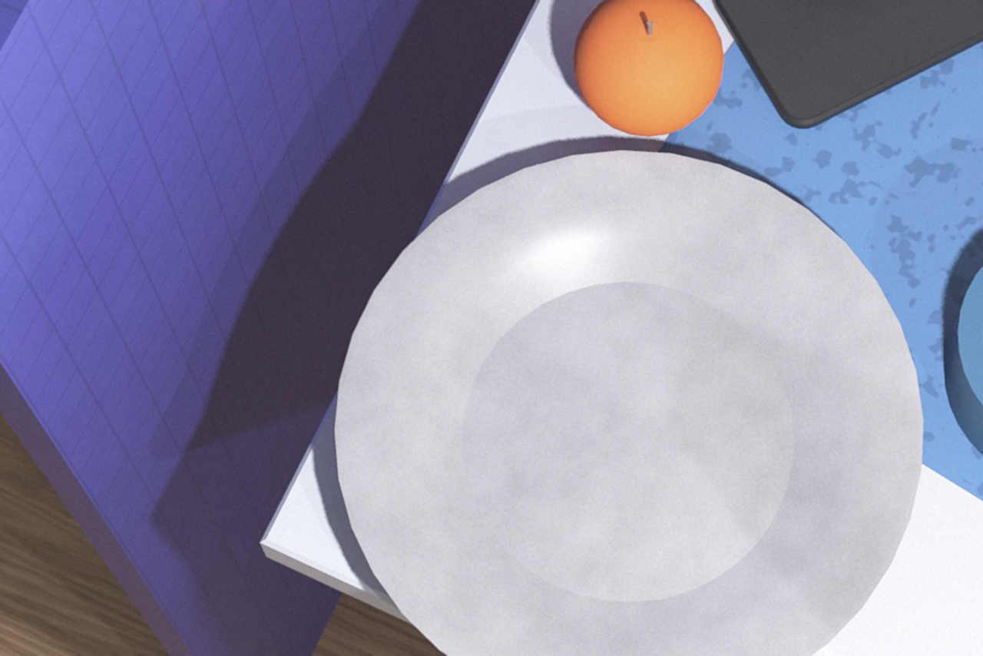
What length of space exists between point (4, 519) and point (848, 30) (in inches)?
33.05

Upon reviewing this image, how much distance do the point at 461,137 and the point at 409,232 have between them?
64 millimetres

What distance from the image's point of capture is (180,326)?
1.222m

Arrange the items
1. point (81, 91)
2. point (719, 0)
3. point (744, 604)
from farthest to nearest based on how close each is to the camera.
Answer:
point (719, 0)
point (744, 604)
point (81, 91)

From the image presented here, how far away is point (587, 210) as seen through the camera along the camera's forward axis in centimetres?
119.3

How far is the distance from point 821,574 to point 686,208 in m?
0.161

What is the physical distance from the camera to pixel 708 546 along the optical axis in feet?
3.806

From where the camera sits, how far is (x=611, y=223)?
1.194 metres

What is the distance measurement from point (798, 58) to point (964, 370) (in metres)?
0.164

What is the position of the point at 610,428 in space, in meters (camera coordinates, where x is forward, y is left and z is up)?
(1.176, -0.048, -0.040)

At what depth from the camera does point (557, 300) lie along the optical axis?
1193mm

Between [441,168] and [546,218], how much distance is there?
406mm

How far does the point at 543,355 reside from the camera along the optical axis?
1.186 metres

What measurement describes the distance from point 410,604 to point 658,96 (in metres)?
0.227

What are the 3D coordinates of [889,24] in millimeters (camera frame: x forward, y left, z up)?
(1221, -167, 127)

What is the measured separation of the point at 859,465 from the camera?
1157mm

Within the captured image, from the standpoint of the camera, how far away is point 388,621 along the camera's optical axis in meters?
1.848

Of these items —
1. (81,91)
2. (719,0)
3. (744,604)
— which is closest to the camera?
(81,91)

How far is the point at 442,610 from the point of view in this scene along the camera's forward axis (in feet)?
3.738

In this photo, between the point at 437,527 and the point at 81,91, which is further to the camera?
the point at 437,527

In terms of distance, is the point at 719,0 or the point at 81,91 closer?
the point at 81,91

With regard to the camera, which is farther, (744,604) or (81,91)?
(744,604)

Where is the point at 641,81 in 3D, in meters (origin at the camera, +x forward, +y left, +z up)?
(1.170, -0.060, 0.099)
